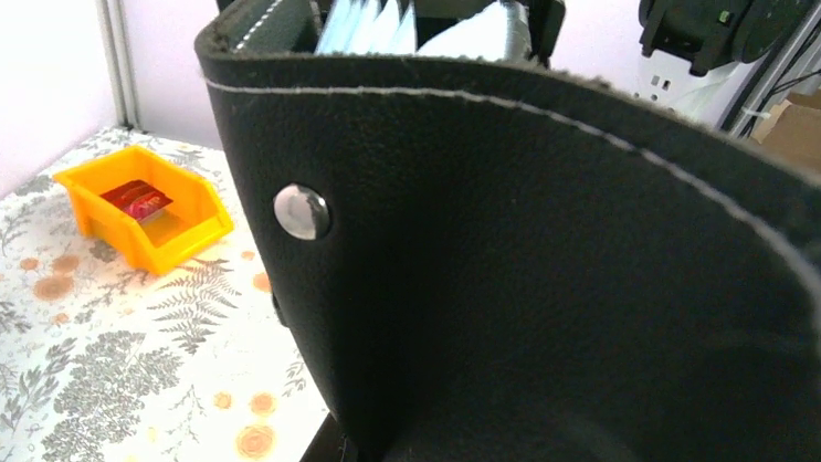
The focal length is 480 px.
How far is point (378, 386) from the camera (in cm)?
7.2
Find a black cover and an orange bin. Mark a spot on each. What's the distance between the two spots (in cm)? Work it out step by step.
Black cover: pixel (557, 298), depth ≈ 5.0 cm
Orange bin: pixel (95, 177), depth ≈ 60.6 cm
Offset across the image ≈ 39.0 cm
Depth offset = 60.6 − 5.0 = 55.6 cm
Distance = √(offset across the image² + depth offset²) = √(39.0² + 55.6²) = 67.9 cm
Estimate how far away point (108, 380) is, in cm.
46.1
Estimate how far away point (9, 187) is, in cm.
65.2
